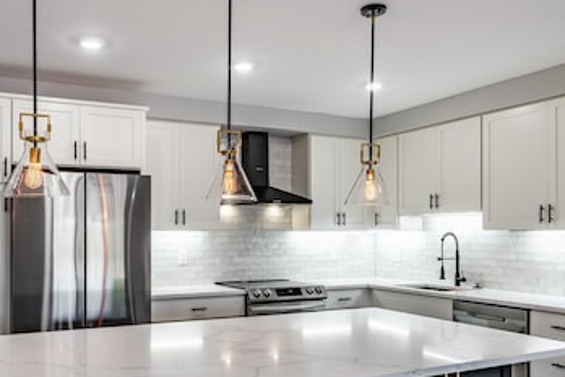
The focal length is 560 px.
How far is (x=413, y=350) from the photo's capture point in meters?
2.35

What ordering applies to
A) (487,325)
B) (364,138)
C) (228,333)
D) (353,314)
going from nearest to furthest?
1. (228,333)
2. (353,314)
3. (487,325)
4. (364,138)

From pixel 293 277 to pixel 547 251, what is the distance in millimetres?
2161

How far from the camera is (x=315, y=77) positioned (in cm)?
411

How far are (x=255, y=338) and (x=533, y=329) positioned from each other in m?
2.15

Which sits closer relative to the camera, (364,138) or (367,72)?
(367,72)

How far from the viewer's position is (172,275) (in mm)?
4732

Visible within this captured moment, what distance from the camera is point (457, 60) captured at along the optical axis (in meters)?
3.82

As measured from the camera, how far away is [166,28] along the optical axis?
121 inches

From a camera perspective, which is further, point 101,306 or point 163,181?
point 163,181

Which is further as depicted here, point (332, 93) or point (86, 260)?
point (332, 93)

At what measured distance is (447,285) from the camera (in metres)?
4.95

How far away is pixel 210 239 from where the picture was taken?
495 cm

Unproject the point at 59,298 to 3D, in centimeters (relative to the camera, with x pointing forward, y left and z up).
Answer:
(337, 141, -69)

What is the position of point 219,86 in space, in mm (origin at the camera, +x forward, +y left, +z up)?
(4314, 487, 764)

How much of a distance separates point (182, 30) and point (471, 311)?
280cm

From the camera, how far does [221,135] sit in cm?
251

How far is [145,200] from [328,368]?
2.12 metres

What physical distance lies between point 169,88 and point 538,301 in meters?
3.04

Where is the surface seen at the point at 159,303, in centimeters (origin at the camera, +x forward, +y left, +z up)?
(404, 91, -85)

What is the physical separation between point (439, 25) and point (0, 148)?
2714mm

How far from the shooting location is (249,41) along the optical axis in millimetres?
3308

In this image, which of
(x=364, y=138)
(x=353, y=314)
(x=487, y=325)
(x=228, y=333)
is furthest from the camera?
(x=364, y=138)
